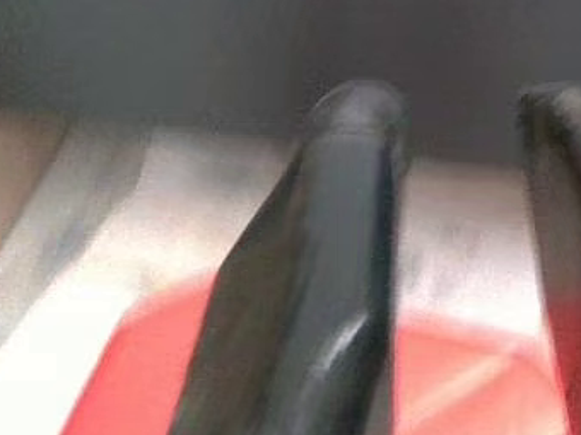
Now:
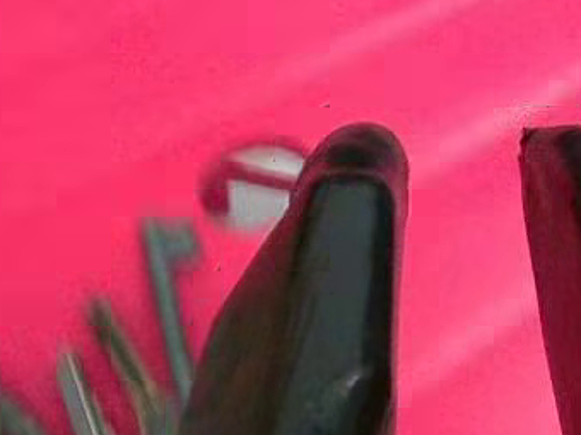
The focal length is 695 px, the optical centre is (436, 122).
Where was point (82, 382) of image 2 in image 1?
out of view
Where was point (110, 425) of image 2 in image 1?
out of view
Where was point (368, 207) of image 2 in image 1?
on the gripper
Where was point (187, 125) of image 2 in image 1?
out of view
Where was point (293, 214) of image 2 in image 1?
on the gripper
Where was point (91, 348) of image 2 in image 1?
out of view
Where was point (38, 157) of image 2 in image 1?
out of view
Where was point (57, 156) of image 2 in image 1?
out of view
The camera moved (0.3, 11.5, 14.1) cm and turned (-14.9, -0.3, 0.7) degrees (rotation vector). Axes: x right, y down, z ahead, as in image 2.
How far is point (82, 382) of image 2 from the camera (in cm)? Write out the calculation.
Same point in image 1: out of view, so can't triangulate
Depth ≈ 16.0 cm
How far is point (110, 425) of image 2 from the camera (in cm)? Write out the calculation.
Same point in image 1: out of view, so can't triangulate
Depth ≈ 15.6 cm
